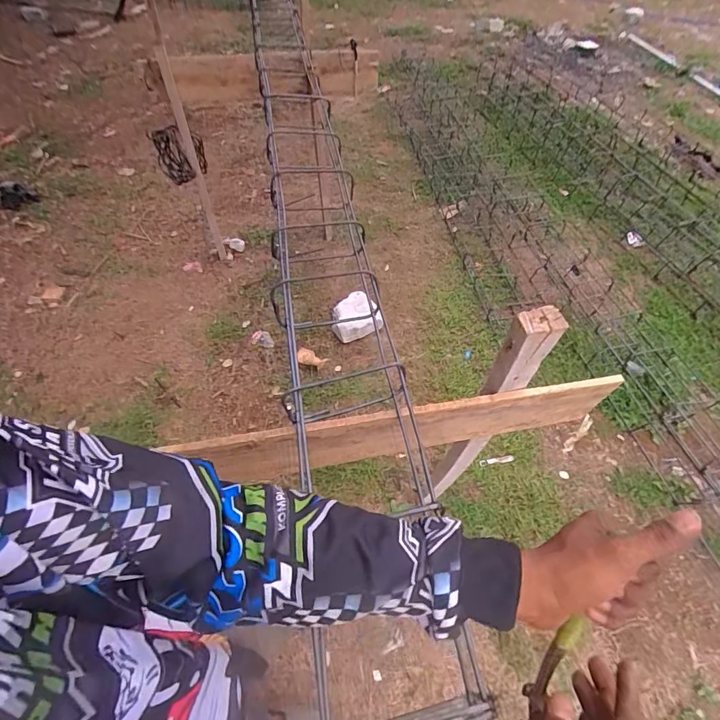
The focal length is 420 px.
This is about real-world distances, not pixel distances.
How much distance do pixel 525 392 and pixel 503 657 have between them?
2.875 ft

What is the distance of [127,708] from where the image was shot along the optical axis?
0.253 meters

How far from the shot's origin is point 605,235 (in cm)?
220.5

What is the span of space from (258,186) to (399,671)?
7.518 feet

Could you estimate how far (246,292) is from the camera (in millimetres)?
1944

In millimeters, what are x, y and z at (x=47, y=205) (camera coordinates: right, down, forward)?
(-1663, -820, 2207)

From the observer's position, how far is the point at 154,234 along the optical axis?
2.131m

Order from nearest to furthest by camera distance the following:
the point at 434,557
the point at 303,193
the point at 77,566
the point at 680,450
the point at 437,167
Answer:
1. the point at 77,566
2. the point at 434,557
3. the point at 680,450
4. the point at 303,193
5. the point at 437,167

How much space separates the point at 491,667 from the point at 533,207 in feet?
6.578

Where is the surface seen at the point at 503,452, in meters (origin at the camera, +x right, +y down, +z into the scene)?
(0.515, 0.332, 1.485)

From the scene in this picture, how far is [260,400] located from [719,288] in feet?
6.946

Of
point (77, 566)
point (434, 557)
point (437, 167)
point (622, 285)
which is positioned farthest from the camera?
point (437, 167)

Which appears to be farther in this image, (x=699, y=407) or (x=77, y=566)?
(x=699, y=407)

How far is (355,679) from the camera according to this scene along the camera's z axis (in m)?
1.100

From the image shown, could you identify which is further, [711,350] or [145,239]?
[145,239]

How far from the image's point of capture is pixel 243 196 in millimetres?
2324

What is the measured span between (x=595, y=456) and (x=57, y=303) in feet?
7.407

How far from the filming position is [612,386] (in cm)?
72.5

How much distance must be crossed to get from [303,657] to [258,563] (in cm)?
104.2

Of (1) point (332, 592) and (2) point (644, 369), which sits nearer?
(1) point (332, 592)

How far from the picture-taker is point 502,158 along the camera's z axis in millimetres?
2412

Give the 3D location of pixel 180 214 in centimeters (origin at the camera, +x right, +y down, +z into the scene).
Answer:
(-98.1, -79.9, 227.1)

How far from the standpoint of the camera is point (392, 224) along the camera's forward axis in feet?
7.231
